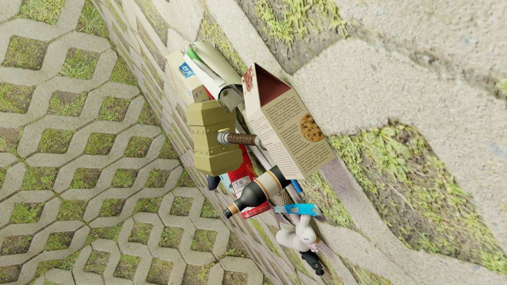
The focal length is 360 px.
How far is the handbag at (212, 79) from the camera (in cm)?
77.2
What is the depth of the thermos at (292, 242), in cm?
113.3
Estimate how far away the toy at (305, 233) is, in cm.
94.0
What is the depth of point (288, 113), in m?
0.61
